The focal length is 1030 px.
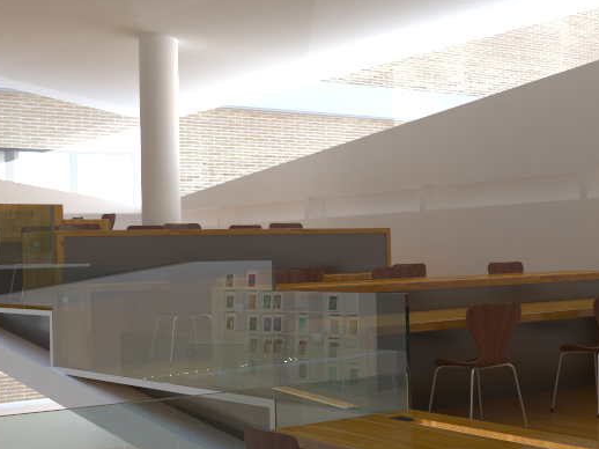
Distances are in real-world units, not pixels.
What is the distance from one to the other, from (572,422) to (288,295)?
5.65 feet

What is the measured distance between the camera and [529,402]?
251 inches

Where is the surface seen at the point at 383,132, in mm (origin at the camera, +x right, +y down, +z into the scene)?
(907, -995, 11059)

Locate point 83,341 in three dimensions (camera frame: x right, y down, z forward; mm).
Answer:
(-1534, 841, 7570)

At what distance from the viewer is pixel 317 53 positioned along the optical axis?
11782 mm

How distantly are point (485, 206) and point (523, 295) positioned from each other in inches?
118

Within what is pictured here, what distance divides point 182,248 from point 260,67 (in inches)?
185

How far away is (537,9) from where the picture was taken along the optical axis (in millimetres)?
9262

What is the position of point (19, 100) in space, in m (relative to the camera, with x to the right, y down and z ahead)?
(-4.02, -1.80, 15.32)

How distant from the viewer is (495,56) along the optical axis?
31.9 feet

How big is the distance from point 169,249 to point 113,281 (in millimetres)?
1345

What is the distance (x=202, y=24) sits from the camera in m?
11.0

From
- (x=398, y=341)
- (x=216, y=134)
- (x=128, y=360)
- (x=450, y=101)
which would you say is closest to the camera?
(x=398, y=341)

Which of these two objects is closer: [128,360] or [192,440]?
[192,440]

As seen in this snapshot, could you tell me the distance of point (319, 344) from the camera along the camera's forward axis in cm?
538

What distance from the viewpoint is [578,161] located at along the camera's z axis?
8.69m

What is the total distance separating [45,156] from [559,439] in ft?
41.4

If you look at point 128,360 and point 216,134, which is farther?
point 216,134

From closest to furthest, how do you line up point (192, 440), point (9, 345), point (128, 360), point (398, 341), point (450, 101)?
point (192, 440), point (398, 341), point (128, 360), point (9, 345), point (450, 101)

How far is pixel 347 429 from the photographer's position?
14.2 feet

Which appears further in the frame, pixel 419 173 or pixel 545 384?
pixel 419 173

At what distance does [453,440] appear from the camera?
398cm

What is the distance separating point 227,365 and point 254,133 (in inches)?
307
